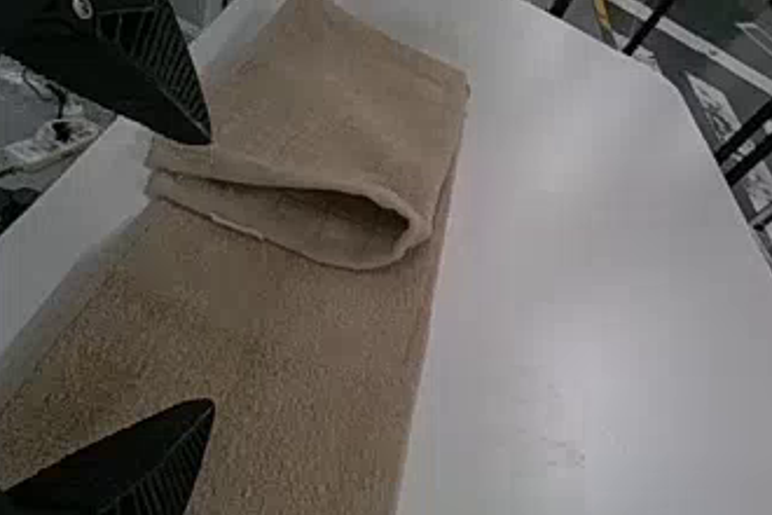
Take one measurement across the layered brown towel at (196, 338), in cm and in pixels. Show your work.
Real size ≈ 17.1 cm
Endpoints: (40, 313), (416, 375)
Size in the image = √((416 - 40)² + (375 - 313)²) = 381 px
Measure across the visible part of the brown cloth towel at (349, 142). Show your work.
Real size ≈ 17.3 cm
Endpoints: (209, 84), (443, 181)
Size in the image = √((443 - 209)² + (181 - 84)²) = 253 px
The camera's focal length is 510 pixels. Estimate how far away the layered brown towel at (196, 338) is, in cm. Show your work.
Distance = focal length · real size / size in the image = 510 · 17.1 / 381 = 22.9 cm
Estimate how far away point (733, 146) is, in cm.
198.9
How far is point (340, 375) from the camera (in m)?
0.245
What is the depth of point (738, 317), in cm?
45.2
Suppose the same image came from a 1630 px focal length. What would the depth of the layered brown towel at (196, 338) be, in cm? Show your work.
Distance = focal length · real size / size in the image = 1630 · 17.1 / 381 = 73.2 cm
